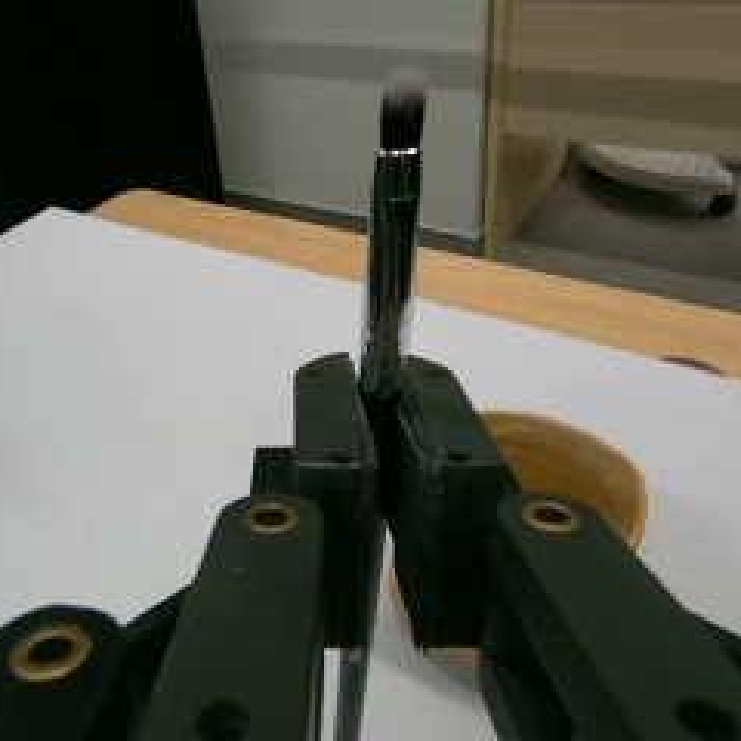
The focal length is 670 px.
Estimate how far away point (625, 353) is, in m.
0.384
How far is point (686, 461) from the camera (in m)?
0.319
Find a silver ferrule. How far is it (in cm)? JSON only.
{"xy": [396, 186], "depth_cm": 8.3}
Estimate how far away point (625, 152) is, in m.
1.772
